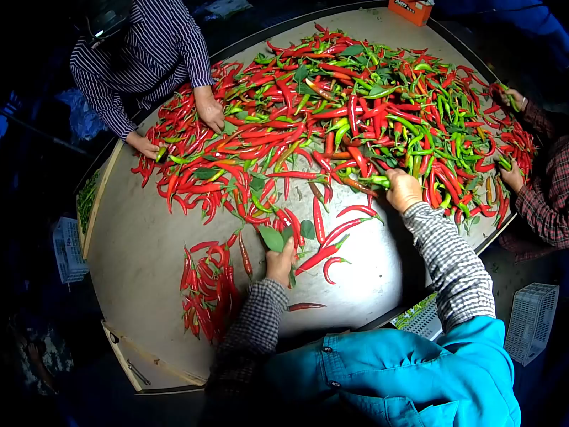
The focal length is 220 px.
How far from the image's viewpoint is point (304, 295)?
570 millimetres

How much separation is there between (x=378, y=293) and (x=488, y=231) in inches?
16.24

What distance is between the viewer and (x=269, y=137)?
24.60 inches

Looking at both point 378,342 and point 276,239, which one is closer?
point 378,342

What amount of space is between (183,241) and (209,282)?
16.5cm

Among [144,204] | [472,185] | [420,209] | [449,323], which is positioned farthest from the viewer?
[144,204]

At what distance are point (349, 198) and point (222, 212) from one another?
38.0 cm

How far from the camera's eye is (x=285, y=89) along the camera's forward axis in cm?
57.1

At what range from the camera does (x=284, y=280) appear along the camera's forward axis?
0.46 meters

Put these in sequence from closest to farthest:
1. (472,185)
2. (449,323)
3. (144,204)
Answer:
(449,323), (472,185), (144,204)

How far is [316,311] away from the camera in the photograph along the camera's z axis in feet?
1.81

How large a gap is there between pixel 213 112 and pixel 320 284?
60.6cm

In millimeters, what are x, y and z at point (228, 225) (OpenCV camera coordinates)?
(-172, 36, 654)

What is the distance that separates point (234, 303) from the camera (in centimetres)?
60.3

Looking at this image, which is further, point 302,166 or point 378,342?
point 302,166

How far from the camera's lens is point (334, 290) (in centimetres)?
55.5

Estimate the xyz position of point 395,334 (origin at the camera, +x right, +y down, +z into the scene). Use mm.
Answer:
(169, 191, 271)

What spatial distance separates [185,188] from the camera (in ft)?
2.26

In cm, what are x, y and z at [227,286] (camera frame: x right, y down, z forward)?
(-16.7, 20.7, 59.0)

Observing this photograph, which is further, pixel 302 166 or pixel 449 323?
pixel 302 166

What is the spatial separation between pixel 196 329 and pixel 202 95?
74.6 centimetres

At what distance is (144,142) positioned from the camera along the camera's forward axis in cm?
60.3

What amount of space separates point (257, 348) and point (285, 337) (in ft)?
0.78
